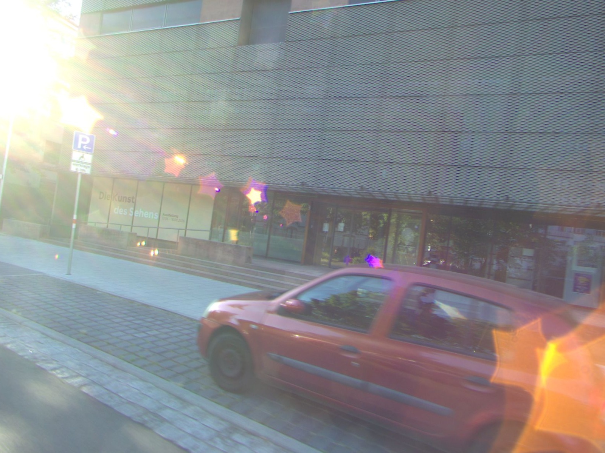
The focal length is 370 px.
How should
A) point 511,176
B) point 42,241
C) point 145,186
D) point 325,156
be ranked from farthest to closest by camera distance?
1. point 145,186
2. point 42,241
3. point 325,156
4. point 511,176

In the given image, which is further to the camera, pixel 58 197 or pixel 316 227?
pixel 58 197

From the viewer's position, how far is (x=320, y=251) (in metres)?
15.3

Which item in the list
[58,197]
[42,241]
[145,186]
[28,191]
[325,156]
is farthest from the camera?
[28,191]

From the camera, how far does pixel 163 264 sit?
472 inches

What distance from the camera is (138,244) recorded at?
1642cm

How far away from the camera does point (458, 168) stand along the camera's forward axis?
1193cm

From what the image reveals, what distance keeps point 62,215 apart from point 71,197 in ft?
3.10

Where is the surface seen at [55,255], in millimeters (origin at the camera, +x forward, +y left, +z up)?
(11958, 7999, -885)

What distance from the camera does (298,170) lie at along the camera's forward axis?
1389 centimetres

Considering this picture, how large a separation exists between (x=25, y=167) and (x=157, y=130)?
560 inches

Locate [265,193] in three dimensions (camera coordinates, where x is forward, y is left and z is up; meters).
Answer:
(15.83, 1.57, 1.37)

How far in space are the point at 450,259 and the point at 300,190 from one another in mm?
5536

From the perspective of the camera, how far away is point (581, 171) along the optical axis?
11.4 metres

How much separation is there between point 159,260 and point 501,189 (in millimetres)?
11089

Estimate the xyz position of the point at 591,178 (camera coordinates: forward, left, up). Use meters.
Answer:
(10.60, -8.08, 1.28)

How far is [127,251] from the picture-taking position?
13285 mm

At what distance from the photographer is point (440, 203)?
11.9m

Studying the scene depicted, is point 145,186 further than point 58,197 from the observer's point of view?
No

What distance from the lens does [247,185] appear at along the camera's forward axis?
45.4 ft

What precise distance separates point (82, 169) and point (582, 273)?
14.1 meters

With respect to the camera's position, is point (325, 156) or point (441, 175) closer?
point (441, 175)

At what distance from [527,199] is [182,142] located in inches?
513
